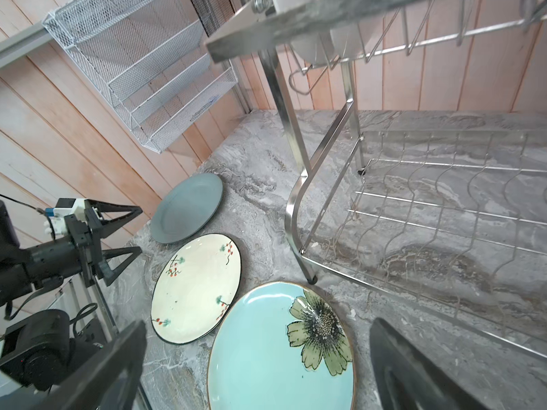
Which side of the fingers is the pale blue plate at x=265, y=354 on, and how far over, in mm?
6 millimetres to the right

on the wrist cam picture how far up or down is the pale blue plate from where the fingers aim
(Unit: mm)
237 millimetres down

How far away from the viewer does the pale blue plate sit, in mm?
About 324 millimetres

